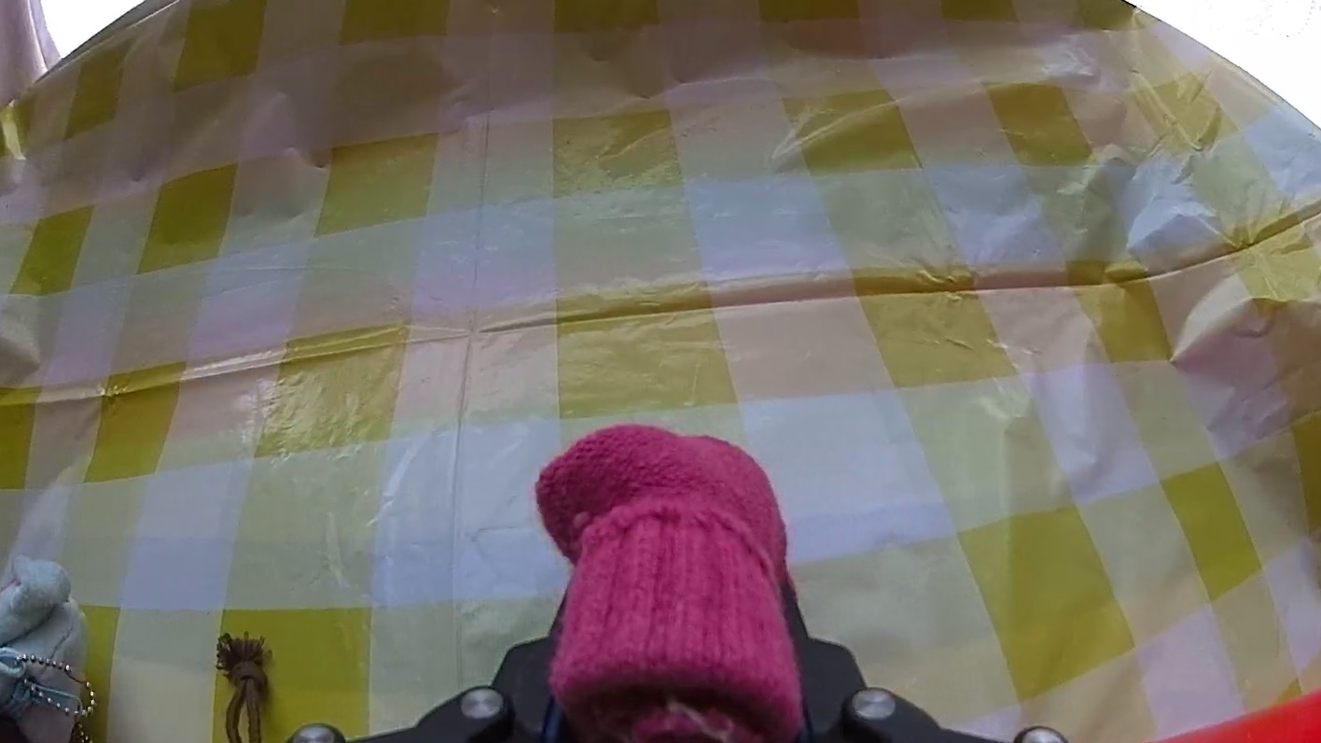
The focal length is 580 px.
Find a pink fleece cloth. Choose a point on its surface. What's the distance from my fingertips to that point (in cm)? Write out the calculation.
Where the fingertips would meet: at (684, 609), depth ~ 12.9 cm
Pink fleece cloth: at (674, 679), depth ~ 7.0 cm
Ahead = object depth - fingertip depth = 7.0 - 12.9 = -5.9 cm
Right of the fingertips ~ -0.2 cm
Down from the fingertips ~ -0.7 cm
Distance = sqrt(ahead**2 + right**2 + down**2) = sqrt((-5.9)**2 + (-0.2)**2 + (-0.7)**2) = 5.9 cm
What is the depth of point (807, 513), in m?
0.160
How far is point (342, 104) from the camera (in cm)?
21.2
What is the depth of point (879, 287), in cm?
20.9
